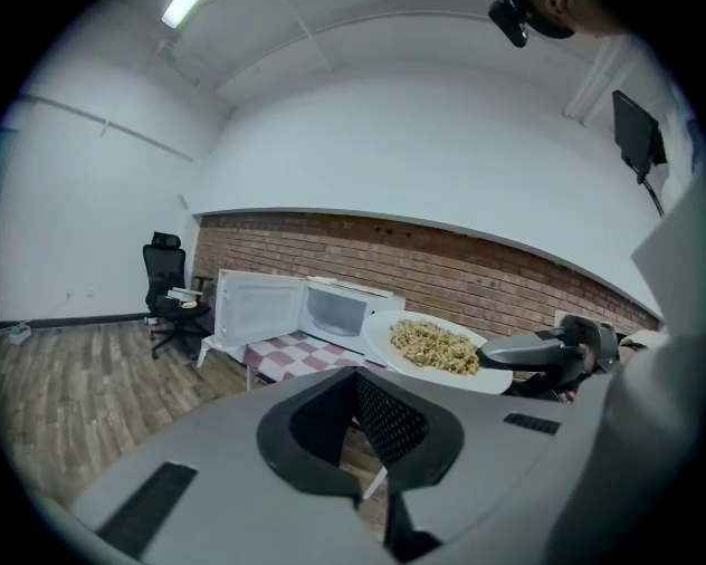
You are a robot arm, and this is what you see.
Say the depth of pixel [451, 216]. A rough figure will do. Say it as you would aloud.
Seven hundred forty-nine millimetres.
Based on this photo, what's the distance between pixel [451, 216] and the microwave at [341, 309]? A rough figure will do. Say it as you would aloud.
Seven hundred twenty-six millimetres.
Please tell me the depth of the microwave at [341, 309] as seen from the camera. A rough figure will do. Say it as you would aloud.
Seven hundred ninety-five millimetres.
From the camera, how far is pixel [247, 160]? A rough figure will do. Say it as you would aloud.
One thousand two hundred seventy-eight millimetres.
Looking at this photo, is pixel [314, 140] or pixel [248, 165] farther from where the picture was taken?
Pixel [248, 165].
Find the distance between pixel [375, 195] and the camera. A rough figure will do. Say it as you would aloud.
Eight hundred seventy-nine millimetres.
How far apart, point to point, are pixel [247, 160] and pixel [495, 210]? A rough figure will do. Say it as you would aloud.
Two thousand thirty-three millimetres.
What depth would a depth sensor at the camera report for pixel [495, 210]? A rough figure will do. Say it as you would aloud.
Six hundred seventy millimetres.
